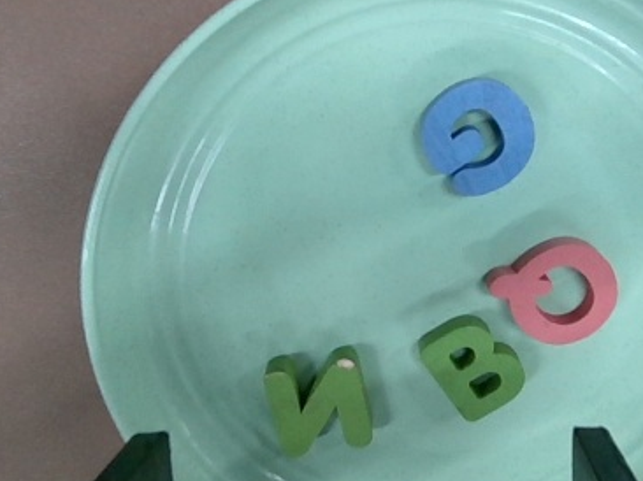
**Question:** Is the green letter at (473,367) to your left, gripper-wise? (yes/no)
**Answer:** no

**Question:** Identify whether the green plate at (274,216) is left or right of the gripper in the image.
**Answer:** left

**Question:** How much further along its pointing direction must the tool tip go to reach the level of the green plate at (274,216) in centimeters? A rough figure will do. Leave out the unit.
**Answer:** 4

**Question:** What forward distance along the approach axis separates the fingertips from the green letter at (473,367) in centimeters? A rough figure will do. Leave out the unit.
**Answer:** 4

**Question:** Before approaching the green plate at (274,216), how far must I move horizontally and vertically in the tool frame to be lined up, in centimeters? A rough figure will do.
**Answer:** left 3, up 5

